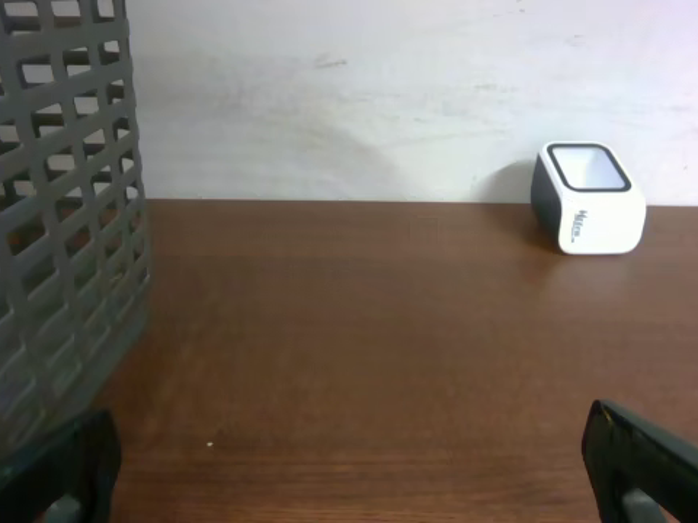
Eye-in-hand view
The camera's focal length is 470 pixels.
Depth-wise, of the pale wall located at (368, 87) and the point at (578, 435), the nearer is the point at (578, 435).
